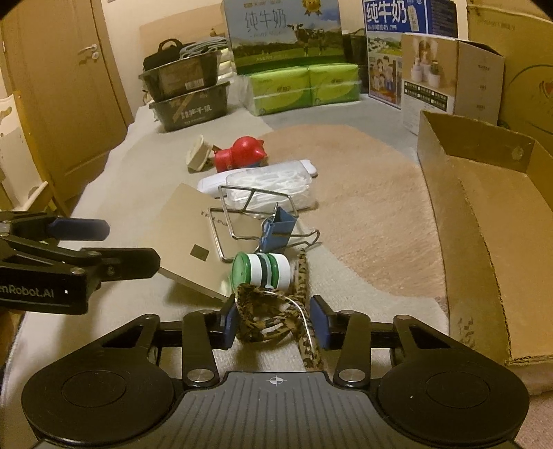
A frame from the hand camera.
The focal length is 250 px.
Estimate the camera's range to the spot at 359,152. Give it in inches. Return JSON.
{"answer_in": 13}
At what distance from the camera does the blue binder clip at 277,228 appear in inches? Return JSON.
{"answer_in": 8}
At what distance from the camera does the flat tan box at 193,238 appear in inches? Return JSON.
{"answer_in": 7}
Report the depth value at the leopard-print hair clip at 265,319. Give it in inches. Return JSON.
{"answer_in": 6}
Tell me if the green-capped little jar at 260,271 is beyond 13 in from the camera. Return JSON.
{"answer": false}
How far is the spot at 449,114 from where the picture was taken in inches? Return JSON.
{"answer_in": 11}
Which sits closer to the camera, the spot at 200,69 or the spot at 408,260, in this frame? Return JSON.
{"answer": "spot at 408,260"}
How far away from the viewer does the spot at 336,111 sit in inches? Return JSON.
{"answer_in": 19}
